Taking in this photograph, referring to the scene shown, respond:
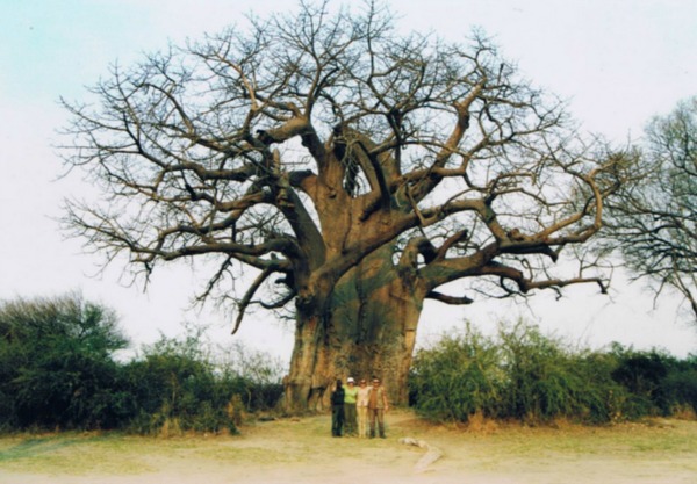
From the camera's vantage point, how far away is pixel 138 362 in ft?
56.0

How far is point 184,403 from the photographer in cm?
1611

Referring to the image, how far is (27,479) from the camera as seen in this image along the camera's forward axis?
1094 cm

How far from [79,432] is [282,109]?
8039 mm

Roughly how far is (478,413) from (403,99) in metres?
6.69

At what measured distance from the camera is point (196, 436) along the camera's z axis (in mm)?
15562

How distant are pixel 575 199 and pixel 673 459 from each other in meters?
8.81

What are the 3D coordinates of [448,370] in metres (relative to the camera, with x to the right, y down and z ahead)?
(2.00, 2.56, 16.47)

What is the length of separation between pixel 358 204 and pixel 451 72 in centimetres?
392

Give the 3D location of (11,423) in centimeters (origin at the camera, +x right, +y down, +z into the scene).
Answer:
(-659, 354, 1619)

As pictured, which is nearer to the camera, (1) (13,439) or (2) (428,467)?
(2) (428,467)

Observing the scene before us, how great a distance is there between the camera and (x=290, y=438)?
15.5 metres

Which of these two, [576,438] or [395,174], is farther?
[395,174]

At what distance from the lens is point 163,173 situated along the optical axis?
16.7 meters

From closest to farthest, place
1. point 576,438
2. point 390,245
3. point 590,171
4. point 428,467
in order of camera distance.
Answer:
1. point 428,467
2. point 576,438
3. point 590,171
4. point 390,245

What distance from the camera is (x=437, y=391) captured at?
16344mm

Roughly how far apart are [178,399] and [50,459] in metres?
3.60

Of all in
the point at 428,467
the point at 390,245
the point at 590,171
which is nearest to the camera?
the point at 428,467

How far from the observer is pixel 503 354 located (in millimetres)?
16562

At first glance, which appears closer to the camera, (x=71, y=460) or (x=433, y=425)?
(x=71, y=460)

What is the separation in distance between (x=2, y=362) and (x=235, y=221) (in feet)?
18.1

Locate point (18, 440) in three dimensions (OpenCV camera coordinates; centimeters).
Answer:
(-610, 367, 1530)

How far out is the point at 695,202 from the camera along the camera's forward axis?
2364cm
